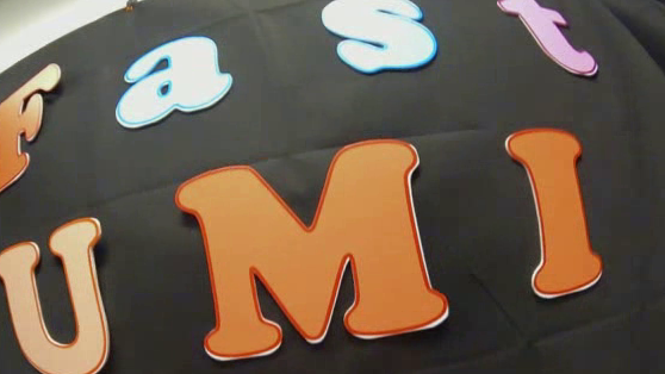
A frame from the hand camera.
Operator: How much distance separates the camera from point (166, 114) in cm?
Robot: Looks like 64 cm.
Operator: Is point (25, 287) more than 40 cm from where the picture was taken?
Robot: Yes
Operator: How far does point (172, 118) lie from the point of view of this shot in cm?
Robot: About 63 cm from the camera.
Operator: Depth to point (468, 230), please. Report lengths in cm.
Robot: Approximately 54 cm.
